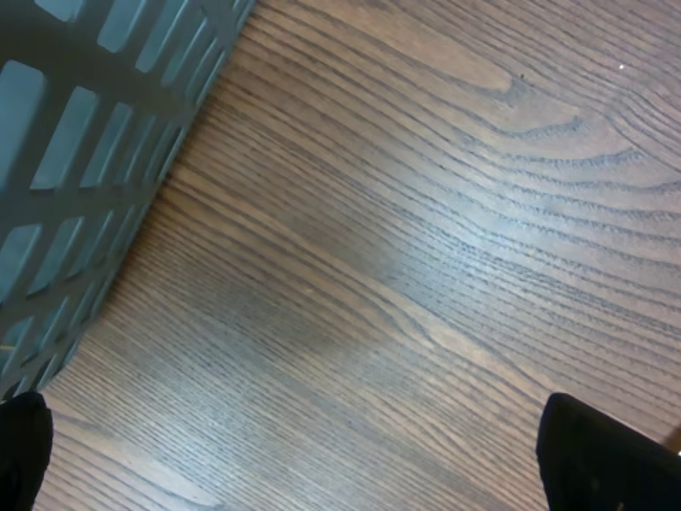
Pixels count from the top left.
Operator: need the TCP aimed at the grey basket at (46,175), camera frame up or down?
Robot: Up, as the camera sees it.
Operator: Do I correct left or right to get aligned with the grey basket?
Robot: The grey basket? left.
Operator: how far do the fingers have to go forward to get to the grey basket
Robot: 5.0 cm from the fingertips.
